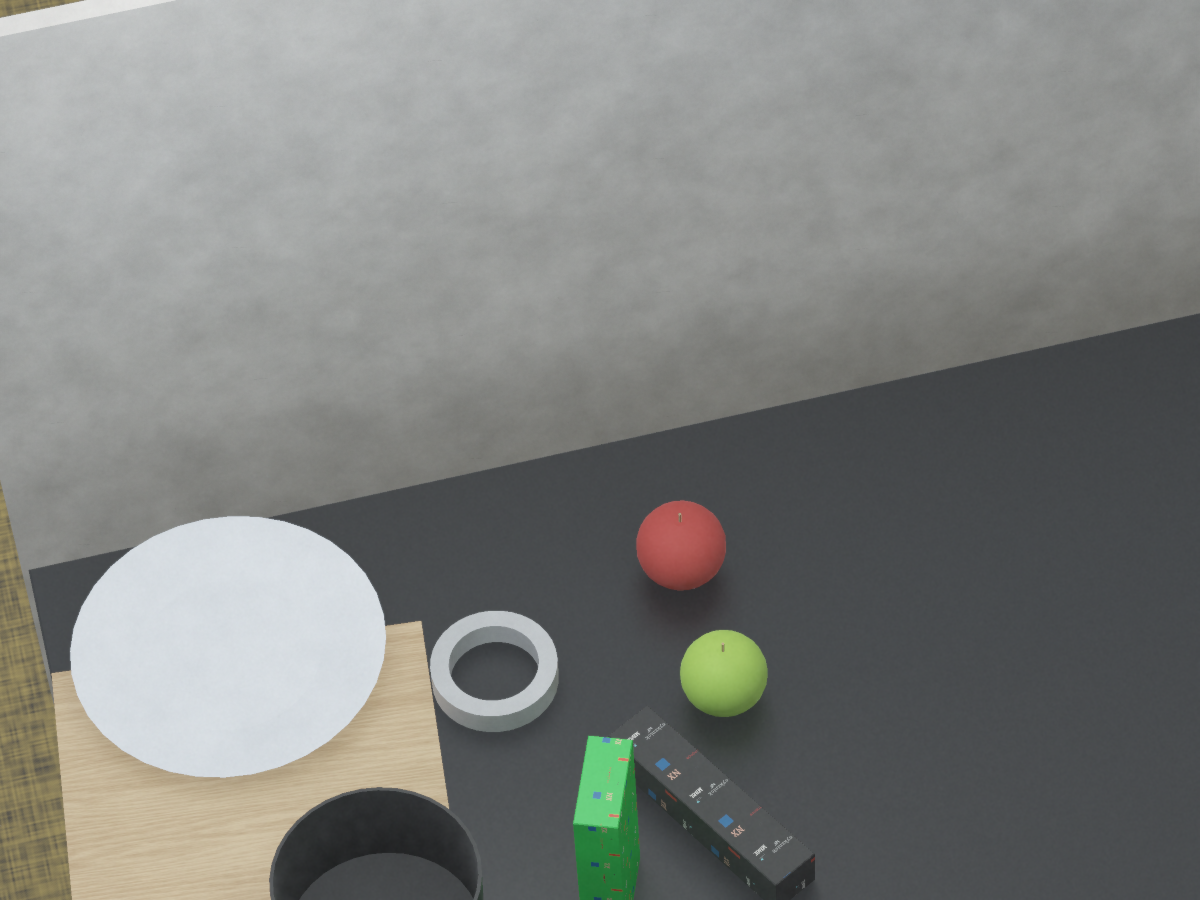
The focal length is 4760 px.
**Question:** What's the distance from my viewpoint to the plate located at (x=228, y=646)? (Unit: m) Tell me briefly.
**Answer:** Estimated at 4.04 m.

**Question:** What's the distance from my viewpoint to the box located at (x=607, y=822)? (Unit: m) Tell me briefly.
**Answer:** Close to 3.72 m.

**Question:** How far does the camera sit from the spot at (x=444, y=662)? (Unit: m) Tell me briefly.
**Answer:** Depth: 4.00 m.

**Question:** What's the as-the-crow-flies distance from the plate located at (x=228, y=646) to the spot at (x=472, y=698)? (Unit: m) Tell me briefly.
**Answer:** Close to 0.22 m.

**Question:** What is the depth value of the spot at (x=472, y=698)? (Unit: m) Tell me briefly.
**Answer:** Close to 3.98 m.

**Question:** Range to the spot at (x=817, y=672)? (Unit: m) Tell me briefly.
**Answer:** 4.01 m.

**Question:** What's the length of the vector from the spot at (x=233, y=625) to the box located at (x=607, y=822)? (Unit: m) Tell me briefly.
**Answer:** Close to 0.48 m.

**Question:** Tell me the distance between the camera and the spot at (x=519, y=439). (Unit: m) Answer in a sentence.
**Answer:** It's 4.46 m away.

